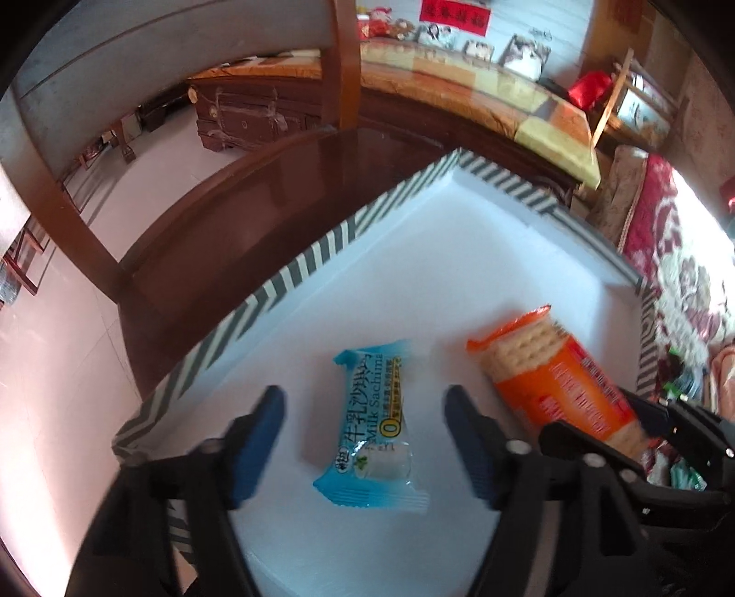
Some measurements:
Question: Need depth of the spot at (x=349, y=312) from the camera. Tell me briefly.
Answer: Depth: 6.4 inches.

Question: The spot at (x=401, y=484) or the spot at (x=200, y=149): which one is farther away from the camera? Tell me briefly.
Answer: The spot at (x=200, y=149) is farther.

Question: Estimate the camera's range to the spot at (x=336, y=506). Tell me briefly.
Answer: I'd say 4.3 inches.

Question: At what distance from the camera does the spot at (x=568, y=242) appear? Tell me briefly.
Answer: Roughly 7.6 inches from the viewpoint.

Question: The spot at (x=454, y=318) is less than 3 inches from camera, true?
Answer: No.

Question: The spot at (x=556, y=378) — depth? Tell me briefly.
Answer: Its depth is about 4.6 inches.

